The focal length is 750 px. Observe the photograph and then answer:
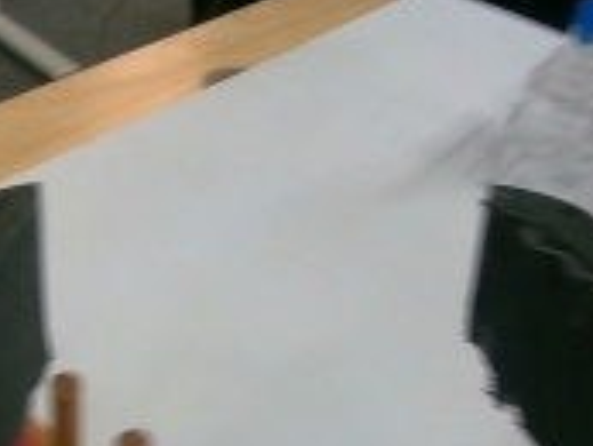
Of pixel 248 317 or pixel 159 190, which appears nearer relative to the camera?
pixel 248 317

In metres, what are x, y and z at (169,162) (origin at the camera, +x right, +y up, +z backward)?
(-0.075, 0.035, -0.430)

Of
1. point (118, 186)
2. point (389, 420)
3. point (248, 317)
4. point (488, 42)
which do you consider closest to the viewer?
point (389, 420)

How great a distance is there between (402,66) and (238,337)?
304mm

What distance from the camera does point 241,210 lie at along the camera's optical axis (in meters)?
0.407

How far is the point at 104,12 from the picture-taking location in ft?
6.466

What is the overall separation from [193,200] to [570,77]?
0.214 meters

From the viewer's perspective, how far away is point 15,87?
5.303 ft

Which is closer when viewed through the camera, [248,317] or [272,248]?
[248,317]

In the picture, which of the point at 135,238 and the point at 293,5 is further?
the point at 293,5

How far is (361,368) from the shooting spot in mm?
335

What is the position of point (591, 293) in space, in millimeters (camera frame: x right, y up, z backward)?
(29, -7, -80)

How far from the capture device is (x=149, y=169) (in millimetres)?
422

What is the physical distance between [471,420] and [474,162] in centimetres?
19.9

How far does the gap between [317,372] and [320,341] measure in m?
0.018

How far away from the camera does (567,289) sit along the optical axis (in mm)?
83

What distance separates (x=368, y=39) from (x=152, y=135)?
0.226 metres

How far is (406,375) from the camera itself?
337 mm

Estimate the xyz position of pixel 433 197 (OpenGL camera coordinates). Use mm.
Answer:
(77, 15, -445)

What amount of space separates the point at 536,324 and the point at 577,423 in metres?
0.012

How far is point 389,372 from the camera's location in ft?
1.105

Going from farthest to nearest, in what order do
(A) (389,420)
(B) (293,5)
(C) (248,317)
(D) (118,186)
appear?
(B) (293,5)
(D) (118,186)
(C) (248,317)
(A) (389,420)

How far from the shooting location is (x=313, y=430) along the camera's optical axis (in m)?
0.306
